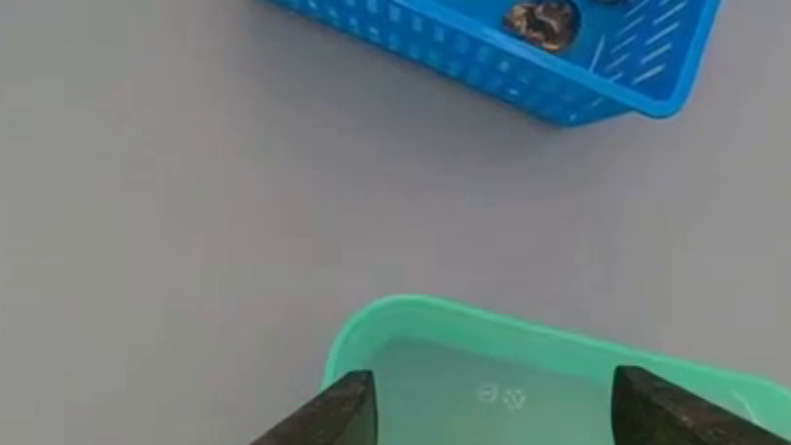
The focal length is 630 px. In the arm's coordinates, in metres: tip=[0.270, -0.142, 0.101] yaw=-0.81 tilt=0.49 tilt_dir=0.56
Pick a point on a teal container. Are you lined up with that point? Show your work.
Teal container: at (494, 382)
Spot straight below the gripper: (431, 396)
Offset right in the image ≈ 0.022 m
Offset up in the image ≈ 0.005 m
Image right, in the arm's axes = (cos(yaw), sin(yaw)) = (cos(-0.81), sin(-0.81)) = (0.689, -0.724)
Image up, in the arm's axes = (-sin(yaw), cos(yaw)) = (0.724, 0.689)
Move = offset right · image right + offset up · image up = 0.022 · (0.689, -0.724) + 0.005 · (0.724, 0.689) = (0.019, -0.012) m
Goal = tip + move = (0.270, -0.142) + (0.019, -0.012) = (0.289, -0.154) m
Length of the move = √(0.019² + (-0.012)²) = 0.022 m
Lined up (within 0.02 m)? 0.022 ≥ 0.02, so no
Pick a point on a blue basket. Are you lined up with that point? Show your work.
Blue basket: at (420, 2)
Spot straight below the gripper: (431, 396)
Offset right in the image ≈ -0.010 m
Offset up in the image ≈ 0.103 m
Image right, in the arm's axes = (cos(yaw), sin(yaw)) = (cos(-0.81), sin(-0.81)) = (0.689, -0.724)
Image up, in the arm's axes = (-sin(yaw), cos(yaw)) = (0.724, 0.689)
Move = offset right · image right + offset up · image up = -0.010 · (0.689, -0.724) + 0.103 · (0.724, 0.689) = (0.068, 0.078) m
Goal = tip + move = (0.270, -0.142) + (0.068, 0.078) = (0.338, -0.064) m
Length of the move = √(0.068² + 0.078²) = 0.103 m
Lined up (within 0.02 m)? 0.103 ≥ 0.02, so no
